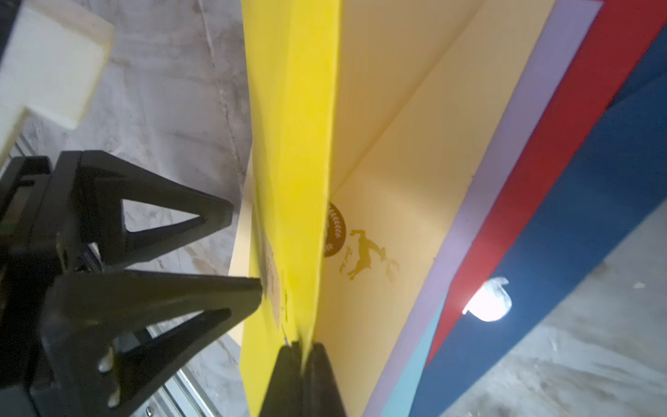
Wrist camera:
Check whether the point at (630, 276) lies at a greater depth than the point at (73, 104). Yes.
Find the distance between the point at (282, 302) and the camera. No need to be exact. 102 mm, roughly.
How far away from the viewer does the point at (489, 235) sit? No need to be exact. Looks like 134 mm.
